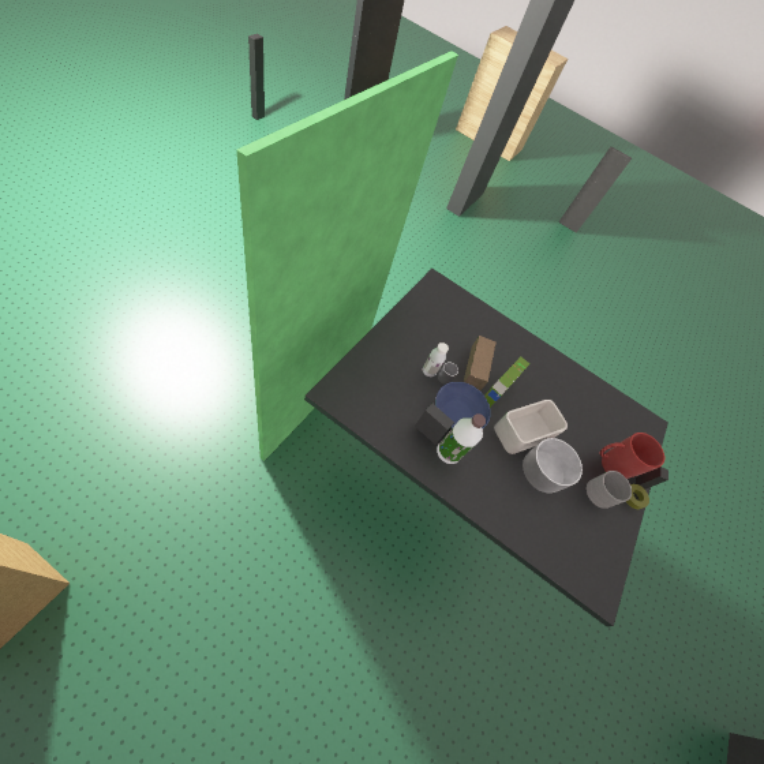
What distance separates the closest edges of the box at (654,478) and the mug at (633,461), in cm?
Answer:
1.7
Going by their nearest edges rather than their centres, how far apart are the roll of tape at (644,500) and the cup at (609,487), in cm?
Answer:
3.3
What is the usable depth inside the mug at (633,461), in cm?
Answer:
12.4
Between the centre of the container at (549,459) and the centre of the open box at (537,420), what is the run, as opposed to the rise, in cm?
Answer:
12.0
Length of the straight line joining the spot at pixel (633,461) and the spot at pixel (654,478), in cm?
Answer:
9.9
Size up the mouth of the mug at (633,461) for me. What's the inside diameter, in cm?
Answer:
9.1
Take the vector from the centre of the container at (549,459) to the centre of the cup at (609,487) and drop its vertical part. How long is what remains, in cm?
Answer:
16.8
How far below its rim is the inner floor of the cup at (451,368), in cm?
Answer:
4.5
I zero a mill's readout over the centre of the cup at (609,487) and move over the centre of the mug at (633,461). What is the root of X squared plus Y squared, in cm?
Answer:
11.4
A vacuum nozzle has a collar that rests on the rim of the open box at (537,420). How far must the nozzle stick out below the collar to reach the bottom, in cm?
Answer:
7.0
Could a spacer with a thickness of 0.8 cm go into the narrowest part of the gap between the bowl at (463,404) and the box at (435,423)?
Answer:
yes
